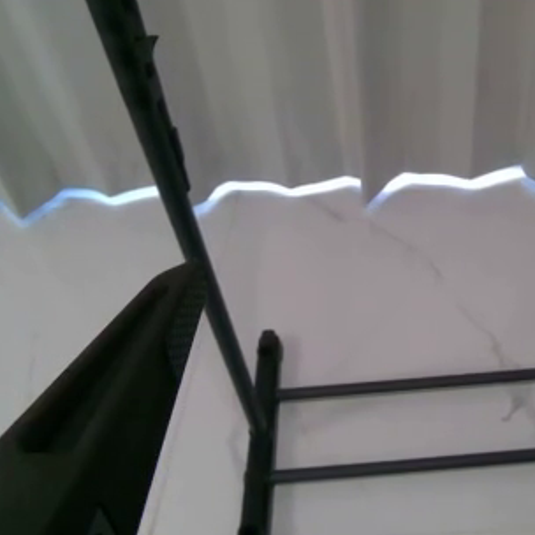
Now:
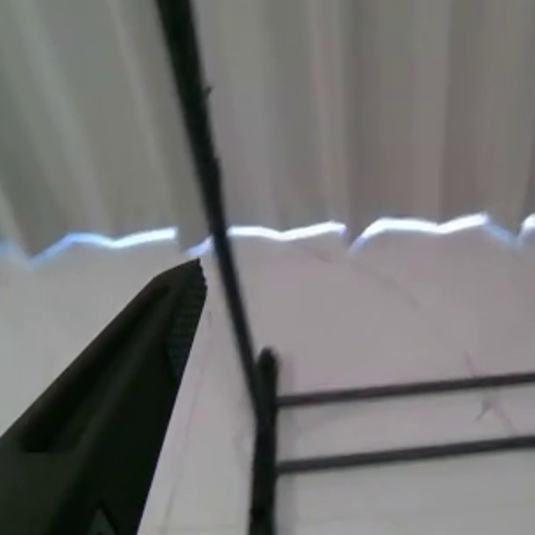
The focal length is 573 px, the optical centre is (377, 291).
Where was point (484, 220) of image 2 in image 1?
[522, 175]
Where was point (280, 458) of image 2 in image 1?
[278, 465]
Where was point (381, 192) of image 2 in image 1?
[402, 144]
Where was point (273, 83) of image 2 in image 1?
[276, 17]
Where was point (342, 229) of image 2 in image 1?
[359, 185]
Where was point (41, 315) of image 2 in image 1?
[30, 286]
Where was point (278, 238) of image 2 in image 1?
[288, 194]
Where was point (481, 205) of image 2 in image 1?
[518, 157]
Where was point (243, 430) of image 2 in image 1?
[239, 428]
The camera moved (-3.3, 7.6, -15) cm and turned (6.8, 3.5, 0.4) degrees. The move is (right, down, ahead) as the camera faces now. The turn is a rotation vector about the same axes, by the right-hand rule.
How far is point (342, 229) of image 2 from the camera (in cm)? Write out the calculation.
Match in image 1: (359, 185)
Lens distortion: small
Corrected for the turn = (359, 185) rotated by (-6.8, -3.5, -0.4) degrees = (324, 254)
Disparity in y = 254 - 229 = 25 px
Pixels from centre = 254 - 291 = -37 px
Depth = (focal length * move down - pixels from centre * move ahead) / disparity = (573 * 7.6 - (-37) * (-15)) / 25 = (4354.8 - 555) / 25 = 3799.8 / 25 = 152.0 cm
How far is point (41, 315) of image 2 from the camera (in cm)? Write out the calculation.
Match in image 1: (30, 286)
Lens distortion: small
Corrected for the turn = (30, 286) rotated by (-6.8, -3.5, -0.4) degrees = (-22, 358)
Disparity in x = -22 - 41 = -63 px
Pixels from centre = -22 - 377 = -399 px
Depth = (focal length * move right - pixels from centre * move ahead) / disparity = (573 * (-3.3) - (-399) * (-15)) / (-63) = (-1890.9 - 5985) / (-63) = -7875.9 / (-63) = 125.0 cm
